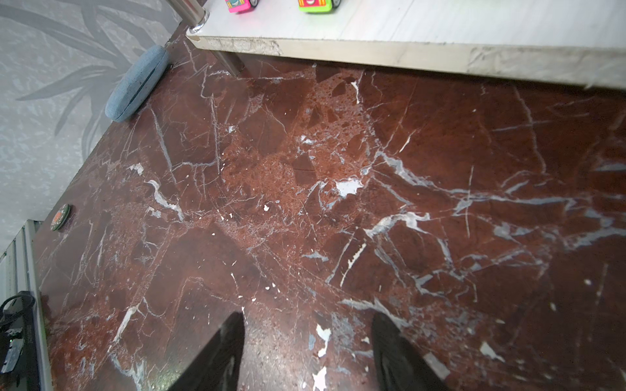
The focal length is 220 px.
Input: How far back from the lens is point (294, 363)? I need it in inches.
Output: around 5.9 inches
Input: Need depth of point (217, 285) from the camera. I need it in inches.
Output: around 7.9 inches
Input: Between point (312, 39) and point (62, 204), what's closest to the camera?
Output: point (312, 39)
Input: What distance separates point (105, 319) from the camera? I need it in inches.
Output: around 10.0 inches
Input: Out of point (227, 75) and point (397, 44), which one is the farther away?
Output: point (227, 75)
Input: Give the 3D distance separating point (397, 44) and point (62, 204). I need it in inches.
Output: around 24.4 inches
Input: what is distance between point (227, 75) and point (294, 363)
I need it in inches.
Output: around 13.4 inches
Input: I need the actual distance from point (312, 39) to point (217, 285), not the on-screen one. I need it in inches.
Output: around 8.0 inches
